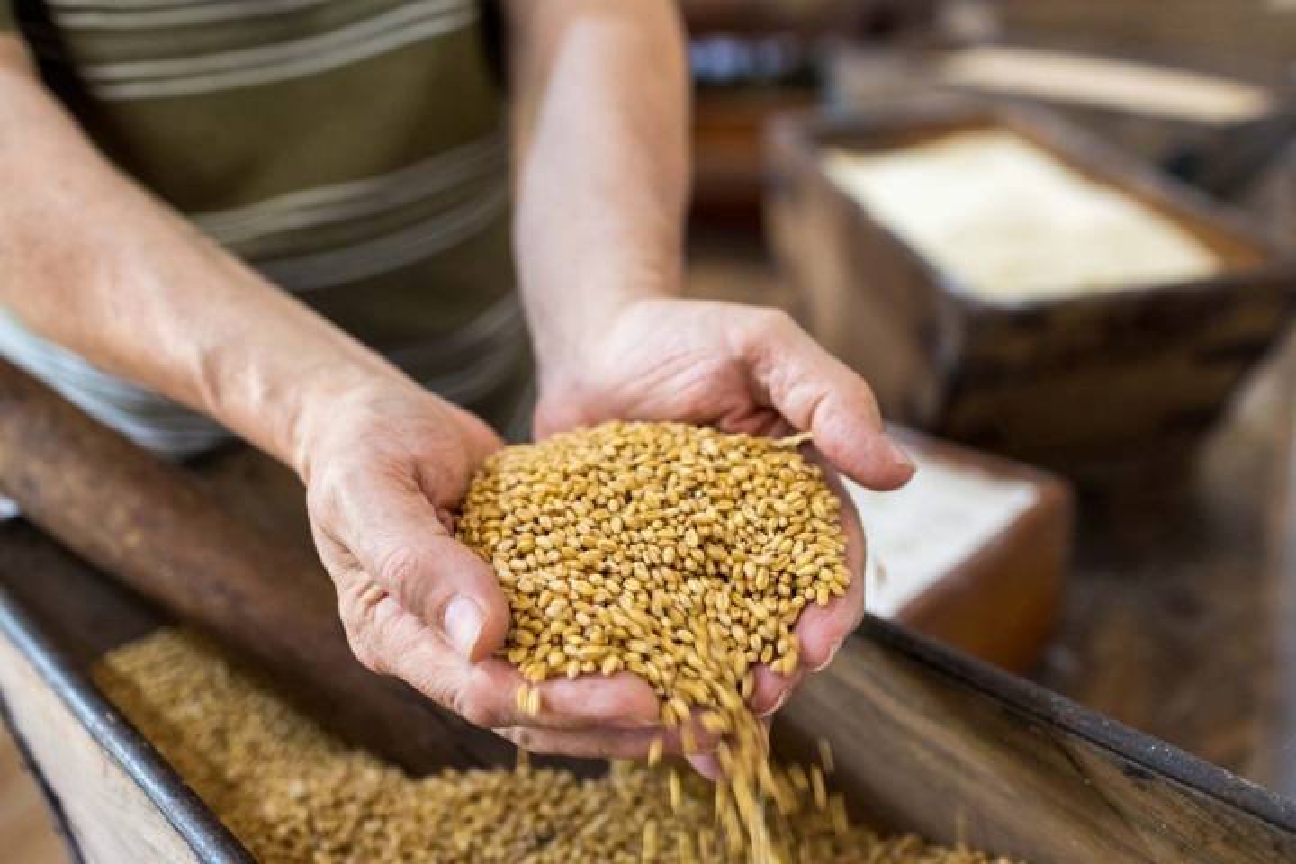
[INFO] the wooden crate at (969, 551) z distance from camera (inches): 48.8
